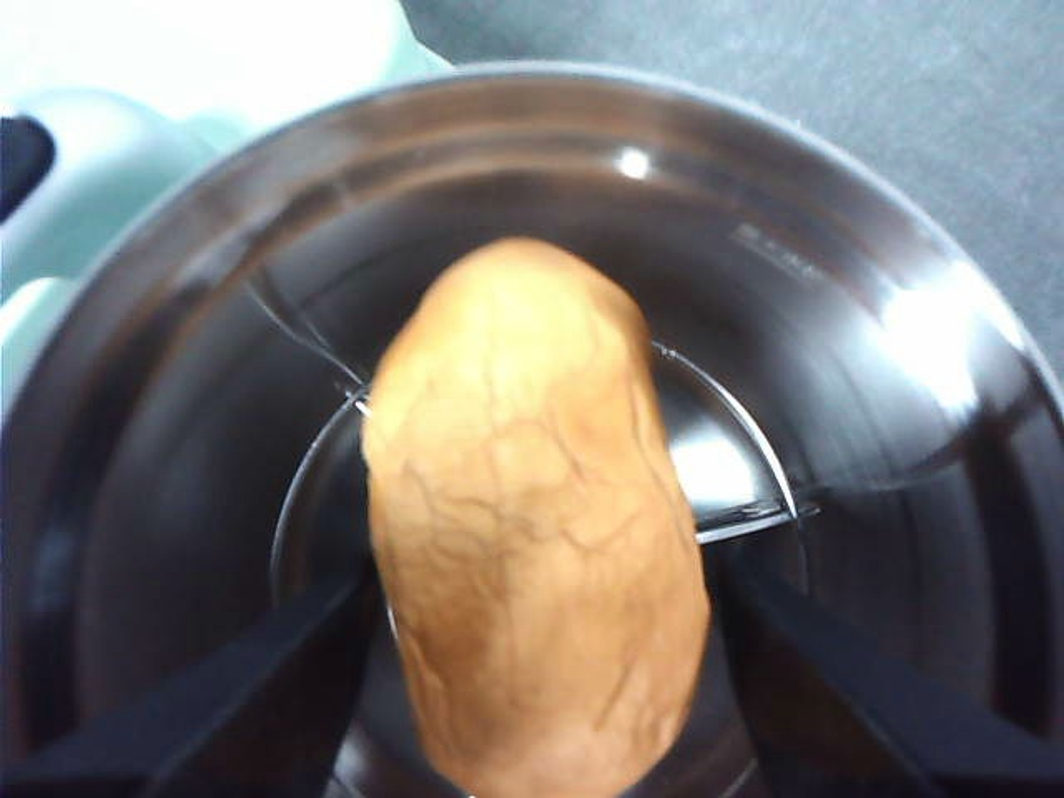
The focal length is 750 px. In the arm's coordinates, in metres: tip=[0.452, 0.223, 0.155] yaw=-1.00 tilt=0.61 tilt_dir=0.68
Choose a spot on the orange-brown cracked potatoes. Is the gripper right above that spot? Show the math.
Orange-brown cracked potatoes: pixel (524, 482)
Going straight down, the gripper lands at: (551, 576)
Gap right in the picture: about -0.002 m
Gap up in the picture: about 0.012 m
Picture right, in the arm's axes = (cos(yaw), sin(yaw)) = (cos(-1.00), sin(-1.00)) = (0.540, -0.841)
Picture up, in the arm's axes = (-sin(yaw), cos(yaw)) = (0.841, 0.540)
Move = gap right * picture right + gap up * picture up = -0.002 * (0.540, -0.841) + 0.012 * (0.841, 0.540) = (0.009, 0.008) m
Goal = tip + move = (0.452, 0.223) + (0.009, 0.008) = (0.461, 0.231) m
Distance to move = sqrt(0.009^2 + 0.008^2) = 0.012 m
Lined up (within 0.02 m)? 0.012 < 0.02, so yes
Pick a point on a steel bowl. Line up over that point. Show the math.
Steel bowl: pixel (865, 418)
Going straight down, the gripper lands at: (551, 576)
Gap right in the picture: about 0.052 m
Gap up in the picture: about 0.026 m
Picture right, in the arm's axes = (cos(yaw), sin(yaw)) = (cos(-1.00), sin(-1.00)) = (0.540, -0.841)
Picture up, in the arm's axes = (-sin(yaw), cos(yaw)) = (0.841, 0.540)
Move = gap right * picture right + gap up * picture up = 0.052 * (0.540, -0.841) + 0.026 * (0.841, 0.540) = (0.050, -0.030) m
Goal = tip + move = (0.452, 0.223) + (0.050, -0.030) = (0.502, 0.193) m
Distance to move = sqrt(0.050^2 + (-0.030)^2) = 0.058 m
Lined up before moving (within 0.02 m)? 0.058 >= 0.02, so no
